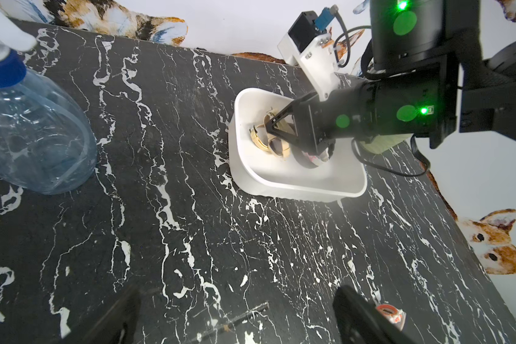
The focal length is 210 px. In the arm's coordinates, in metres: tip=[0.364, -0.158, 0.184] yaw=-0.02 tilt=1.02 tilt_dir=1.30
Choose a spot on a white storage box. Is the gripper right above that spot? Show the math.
White storage box: at (335, 180)
Where the gripper would land: (181, 298)
Gap right in the picture ≈ 0.265 m
Gap up in the picture ≈ 0.185 m
Picture right, in the arm's axes = (cos(yaw), sin(yaw)) = (cos(-0.02), sin(-0.02)) = (1.000, -0.020)
Picture up, in the arm's axes = (-sin(yaw), cos(yaw)) = (0.020, 1.000)
Move = gap right × picture right + gap up × picture up = 0.265 × (1.000, -0.020) + 0.185 × (0.020, 1.000) = (0.269, 0.180) m
Target = tip + move = (0.364, -0.158) + (0.269, 0.180) = (0.633, 0.022) m
Length of the move = √(0.269² + 0.180²) = 0.324 m
Lined up (within 0.02 m)? 0.324 ≥ 0.02, so no
